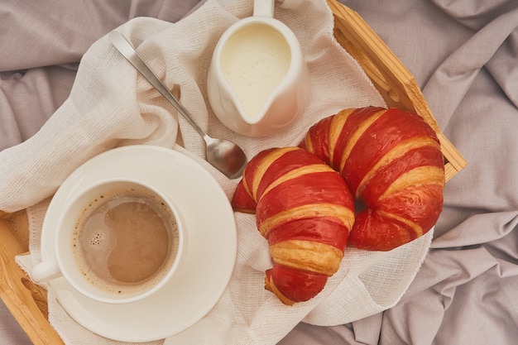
### Edge to edge, how wide is the red glazed croissant at (296, 218)?
7.0 cm

### Planning a pinch grasp: is the white ceramic cup at (82, 213) narrower than the 16 cm finger gap?
yes

### I'm curious how wide the second red croissant at (385, 171) is.
7.1 cm

